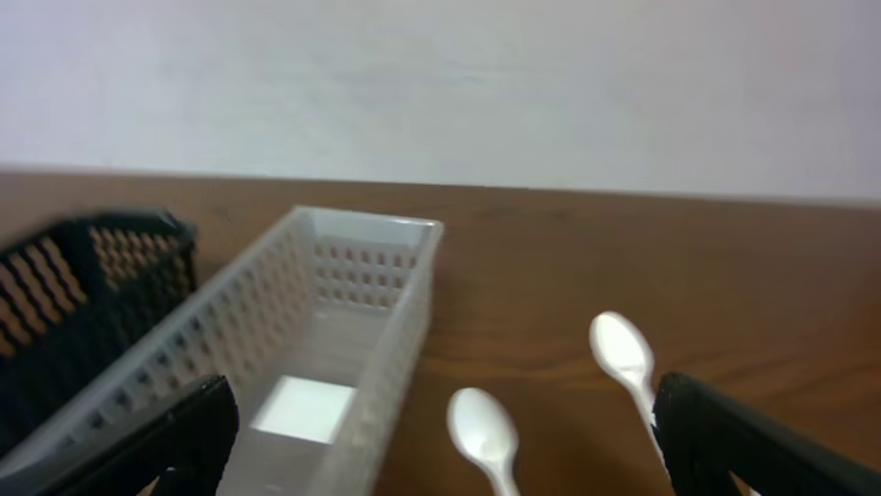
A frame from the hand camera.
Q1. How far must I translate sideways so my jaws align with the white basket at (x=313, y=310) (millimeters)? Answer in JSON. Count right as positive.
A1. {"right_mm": -106}

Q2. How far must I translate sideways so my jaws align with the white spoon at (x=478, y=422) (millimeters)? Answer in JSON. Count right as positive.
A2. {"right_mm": 26}

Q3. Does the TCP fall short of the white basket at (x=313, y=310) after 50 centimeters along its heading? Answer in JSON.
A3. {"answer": false}

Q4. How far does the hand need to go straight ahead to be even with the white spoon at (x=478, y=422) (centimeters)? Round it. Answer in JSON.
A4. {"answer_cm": 14}

